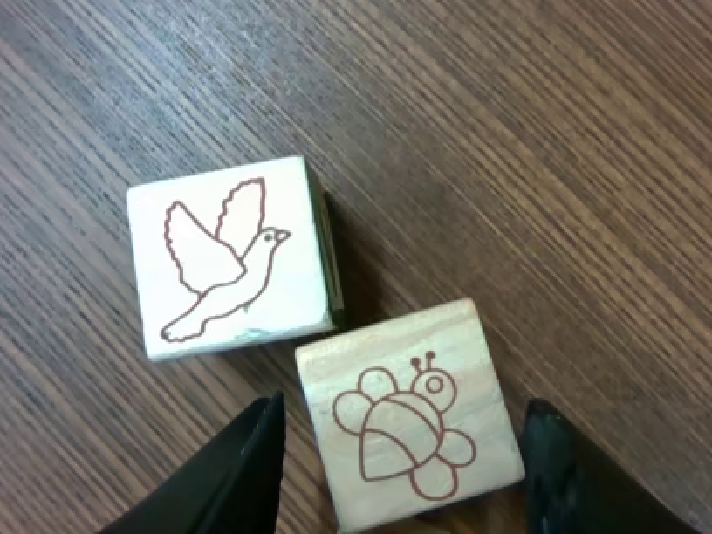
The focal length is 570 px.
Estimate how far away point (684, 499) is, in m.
0.118
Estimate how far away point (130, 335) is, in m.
0.120
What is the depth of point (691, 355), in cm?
12.3
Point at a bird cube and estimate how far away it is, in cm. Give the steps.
Position in the image: (227, 225)
Edges: (217, 172), (247, 344)
Apparent span = √((247 − 217)² + (344 − 172)²) = 175 px
Actual span ≈ 2.9 cm
Depth = focal length × actual span / apparent span = 570 × 2.9 / 175 = 9.4 cm
